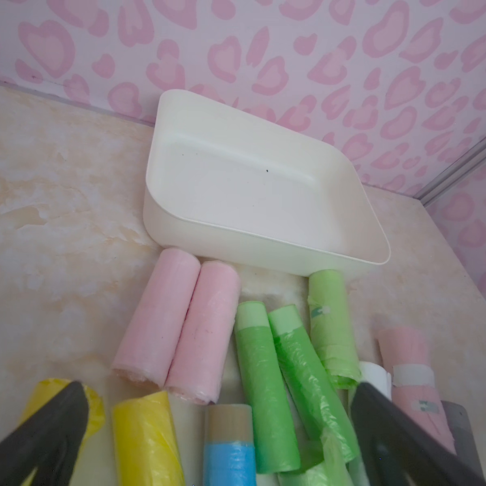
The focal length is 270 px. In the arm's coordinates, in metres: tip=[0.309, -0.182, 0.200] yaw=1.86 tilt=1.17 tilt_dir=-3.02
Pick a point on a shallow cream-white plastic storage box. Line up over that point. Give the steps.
Shallow cream-white plastic storage box: at (255, 195)
Spot straight below the gripper: (146, 437)
Gap right in the image: about 0.140 m
Gap up in the image: about 0.334 m
Image right, in the arm's axes = (cos(yaw), sin(yaw)) = (cos(1.86), sin(1.86)) = (-0.285, 0.958)
Image up, in the arm's axes = (-sin(yaw), cos(yaw)) = (-0.958, -0.285)
Move = gap right * image right + gap up * image up = 0.140 * (-0.285, 0.958) + 0.334 * (-0.958, -0.285) = (-0.360, 0.039) m
Goal = tip + move = (0.309, -0.182) + (-0.360, 0.039) = (-0.051, -0.143) m
Distance to move = sqrt((-0.360)^2 + 0.039^2) = 0.362 m
Lined up before the move (within 0.02 m)? 0.362 >= 0.02, so no
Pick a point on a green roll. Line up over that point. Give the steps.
Green roll: at (333, 343)
Spot straight below the gripper: (146, 437)
Gap right in the image: about 0.200 m
Gap up in the image: about 0.090 m
Image right, in the arm's axes = (cos(yaw), sin(yaw)) = (cos(1.86), sin(1.86)) = (-0.285, 0.958)
Image up, in the arm's axes = (-sin(yaw), cos(yaw)) = (-0.958, -0.285)
Move = gap right * image right + gap up * image up = 0.200 * (-0.285, 0.958) + 0.090 * (-0.958, -0.285) = (-0.143, 0.166) m
Goal = tip + move = (0.309, -0.182) + (-0.143, 0.166) = (0.166, -0.016) m
Distance to move = sqrt((-0.143)^2 + 0.166^2) = 0.219 m
Lined up before the move (within 0.02 m)? 0.219 >= 0.02, so no
